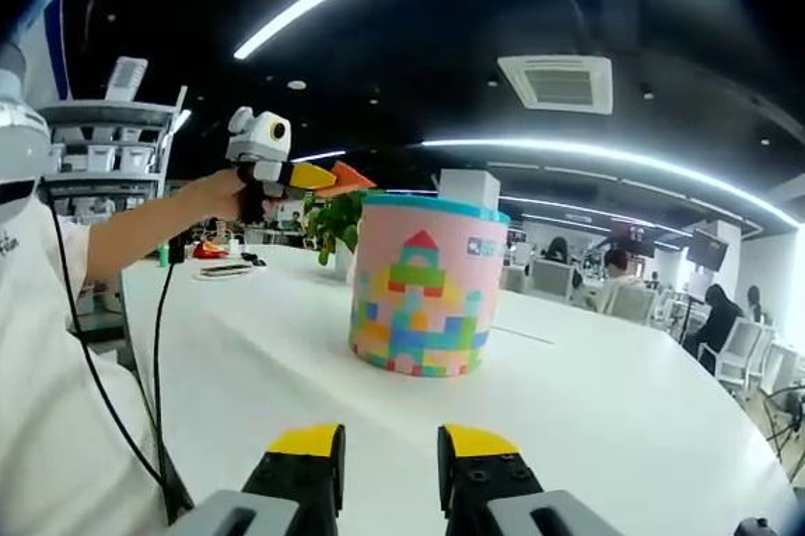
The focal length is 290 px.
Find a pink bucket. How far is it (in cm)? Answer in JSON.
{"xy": [422, 302], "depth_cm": 31.9}
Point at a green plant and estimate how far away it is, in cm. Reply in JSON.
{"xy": [333, 220], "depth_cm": 81.1}
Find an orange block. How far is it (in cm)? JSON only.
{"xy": [352, 174], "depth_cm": 28.9}
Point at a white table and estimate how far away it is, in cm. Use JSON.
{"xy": [581, 414], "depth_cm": 25.0}
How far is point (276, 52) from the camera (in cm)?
208.8
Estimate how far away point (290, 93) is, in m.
2.98
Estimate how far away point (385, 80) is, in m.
2.60
